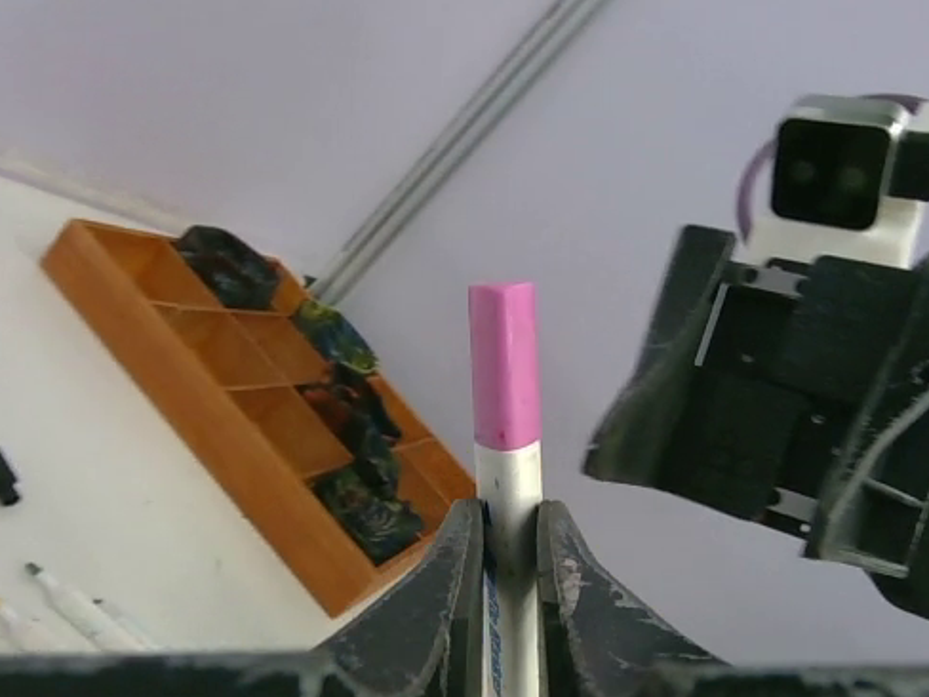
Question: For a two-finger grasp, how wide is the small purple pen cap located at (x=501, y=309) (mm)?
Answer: 12

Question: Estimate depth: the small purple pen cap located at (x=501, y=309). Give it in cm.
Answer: 13.1

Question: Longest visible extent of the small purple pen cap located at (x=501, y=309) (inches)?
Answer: 1.2

